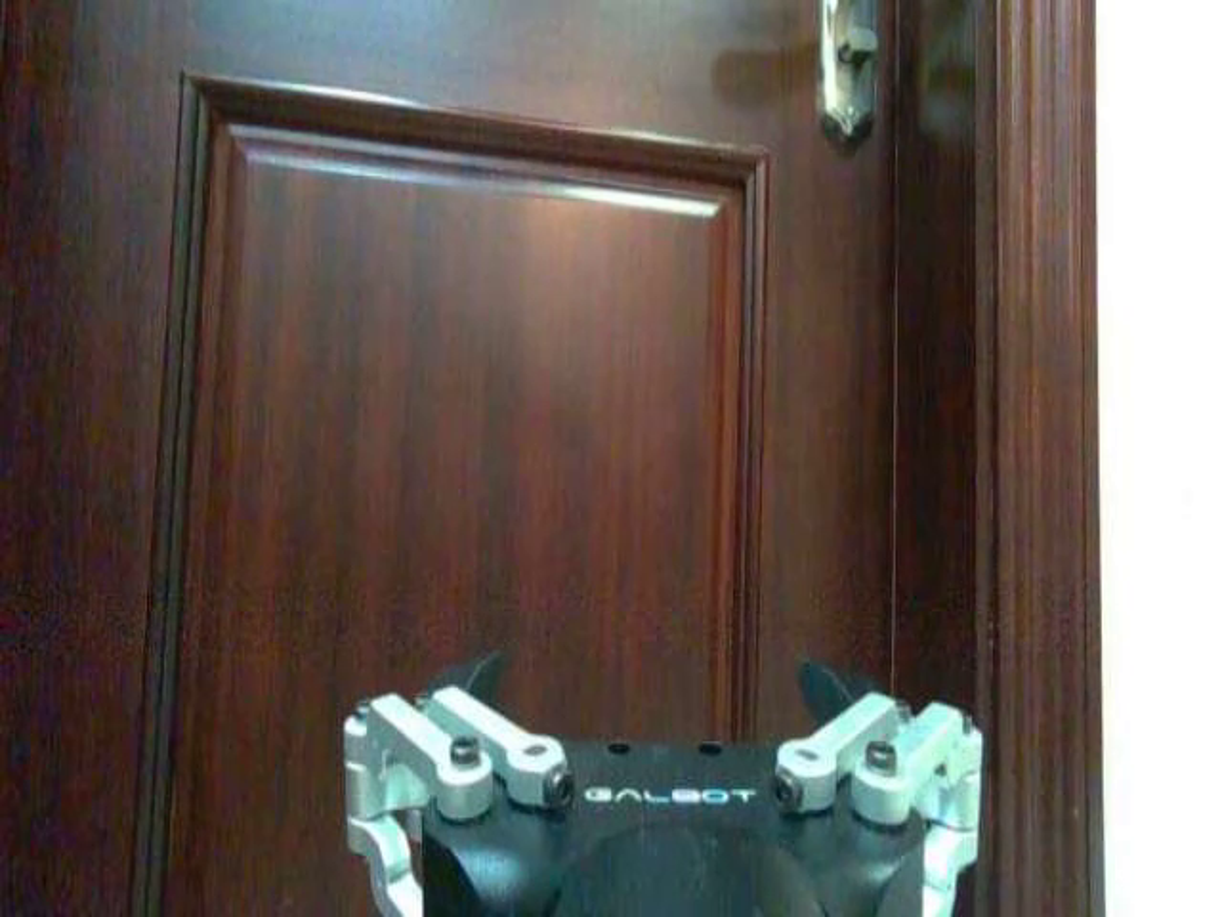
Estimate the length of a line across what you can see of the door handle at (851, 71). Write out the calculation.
Physical span ~ 4.7 cm
Opposite edges: (820, 71), (875, 71)
Span in the image = 875 - 820 = 55 px
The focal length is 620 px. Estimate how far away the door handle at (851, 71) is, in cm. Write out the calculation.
Depth = focal length * physical span / span in the image = 620 * 4.7 / 55 = 53.0 cm
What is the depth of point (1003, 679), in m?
0.407
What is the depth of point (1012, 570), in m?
0.412
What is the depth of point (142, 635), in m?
0.440
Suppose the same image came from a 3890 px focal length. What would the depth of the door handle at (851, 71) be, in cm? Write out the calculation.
Depth = focal length * physical span / span in the image = 3890 * 4.7 / 55 = 332.4 cm
